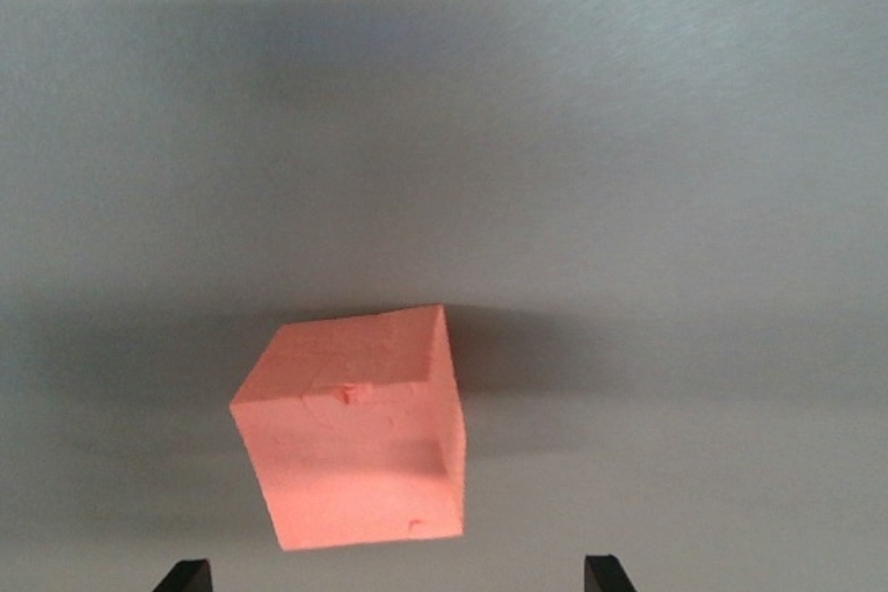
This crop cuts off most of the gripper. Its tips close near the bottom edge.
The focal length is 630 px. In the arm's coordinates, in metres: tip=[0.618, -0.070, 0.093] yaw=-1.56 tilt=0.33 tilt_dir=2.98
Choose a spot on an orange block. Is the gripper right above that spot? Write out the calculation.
Orange block: pixel (355, 431)
Where the gripper would land: (414, 465)
Gap right in the image ~ -0.018 m
Gap up in the image ~ 0.012 m
Image right, in the arm's axes = (cos(yaw), sin(yaw)) = (cos(-1.56), sin(-1.56)) = (0.011, -1.000)
Image up, in the arm's axes = (-sin(yaw), cos(yaw)) = (1.000, 0.011)
Move = gap right * image right + gap up * image up = -0.018 * (0.011, -1.000) + 0.012 * (1.000, 0.011) = (0.012, 0.018) m
New position = tip + move = (0.618, -0.070) + (0.012, 0.018) = (0.630, -0.052) m
Distance to move = sqrt(0.012**2 + 0.018**2) = 0.022 m
Lined up (within 0.02 m)? 0.022 >= 0.02, so no
